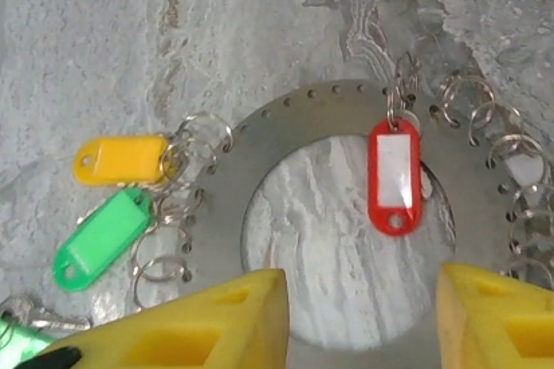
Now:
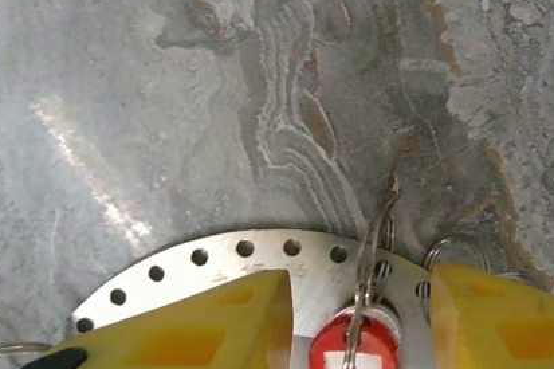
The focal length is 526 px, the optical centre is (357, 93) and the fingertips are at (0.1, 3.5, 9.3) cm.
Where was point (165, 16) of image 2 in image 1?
out of view
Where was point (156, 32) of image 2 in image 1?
[302, 1]
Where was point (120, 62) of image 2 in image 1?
[284, 13]
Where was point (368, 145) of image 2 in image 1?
[403, 45]
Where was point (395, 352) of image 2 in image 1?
[417, 137]
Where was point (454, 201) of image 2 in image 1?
[449, 70]
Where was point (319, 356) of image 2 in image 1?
[374, 138]
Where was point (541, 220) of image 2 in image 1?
[498, 79]
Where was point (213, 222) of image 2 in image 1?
[321, 81]
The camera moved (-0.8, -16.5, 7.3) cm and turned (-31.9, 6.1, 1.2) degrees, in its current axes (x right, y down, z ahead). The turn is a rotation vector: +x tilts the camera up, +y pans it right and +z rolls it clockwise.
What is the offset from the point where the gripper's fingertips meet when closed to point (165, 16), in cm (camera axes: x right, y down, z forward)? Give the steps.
In image 1: out of view, so can't triangulate
Estimated depth ≈ 12.5 cm
Right of the camera = (x - centre x) × depth / focal length = (165 - 357) × 12.5 / 526 = -4.6 cm
Down from the camera = (y - centre y) × depth / focal length = (16 - 93) × 12.5 / 526 = -1.8 cm
Offset = (right, down, depth) - fingertips = (-4.6, -1.8, 12.5) - (0.1, 3.5, 9.3) = (-4.7, -5.3, 3.2) cm
Would the fingertips close on that exact spot? no
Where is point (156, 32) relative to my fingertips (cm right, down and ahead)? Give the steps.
In image 1: (302, 1)
Lens distortion: small
Without the rotation = (302, 1) rotated by (31.9, -6.1, -1.2) degrees = (209, -382)
Disparity in y = -382 - 32 = -414 px
Pixels from centre = -382 - 93 = -475 px
Depth = (focal length × move down - pixels from centre × move ahead) / disparity = (526 × (-16.5) - (-475) × 7.3) / (-414) = (-8679 - (-3467.5)) / (-414) = -5211.5 / (-414) = 12.6 cm
Right of the camera = (x - centre x) × depth / focal length = (156 - 357) × 12.6 / 526 = -4.8 cm
Down from the camera = (y - centre y) × depth / focal length = (32 - 93) × 12.6 / 526 = -1.5 cm
Offset = (right, down, depth) - fingertips = (-4.8, -1.5, 12.6) - (0.1, 3.5, 9.3) = (-4.9, -5.0, 3.3) cm
Would the fingertips close on that exact spot? no
